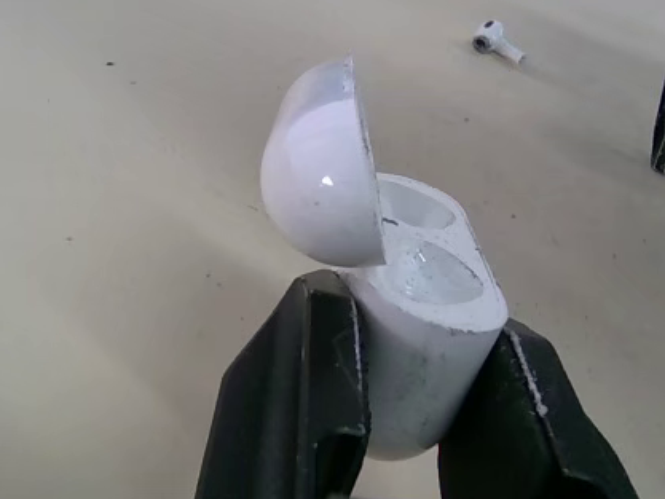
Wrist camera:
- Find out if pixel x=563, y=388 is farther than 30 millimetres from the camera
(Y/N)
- Y
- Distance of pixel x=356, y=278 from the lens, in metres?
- It's 0.078 metres away.
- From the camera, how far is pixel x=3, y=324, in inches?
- Depth: 4.9 inches.
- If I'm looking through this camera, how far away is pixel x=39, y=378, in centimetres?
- That's 11.7 centimetres.
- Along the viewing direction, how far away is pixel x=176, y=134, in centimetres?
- I'd say 18.8 centimetres.
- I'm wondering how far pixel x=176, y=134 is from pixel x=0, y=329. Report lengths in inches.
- Around 3.3 inches.
